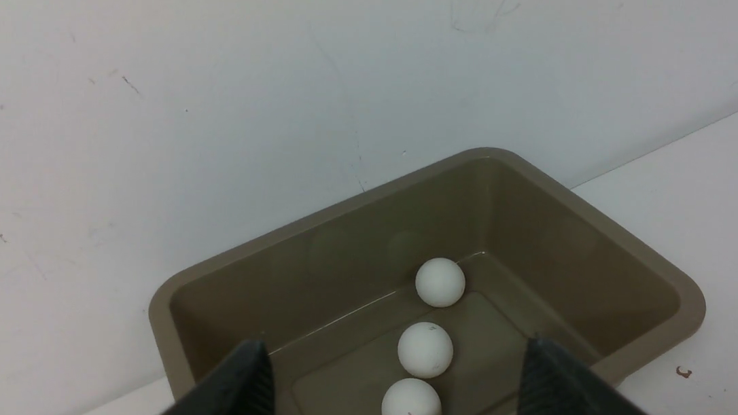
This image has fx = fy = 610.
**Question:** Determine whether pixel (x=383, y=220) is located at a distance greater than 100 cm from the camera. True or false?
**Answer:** False

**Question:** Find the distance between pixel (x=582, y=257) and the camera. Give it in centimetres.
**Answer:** ~44.2 cm

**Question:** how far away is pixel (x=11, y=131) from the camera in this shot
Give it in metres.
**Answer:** ~0.336 m

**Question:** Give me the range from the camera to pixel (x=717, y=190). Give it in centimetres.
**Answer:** ~58.1 cm

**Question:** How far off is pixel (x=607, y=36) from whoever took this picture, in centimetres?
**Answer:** ~52.0 cm

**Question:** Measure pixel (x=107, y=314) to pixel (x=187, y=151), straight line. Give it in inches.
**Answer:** ~5.2 in

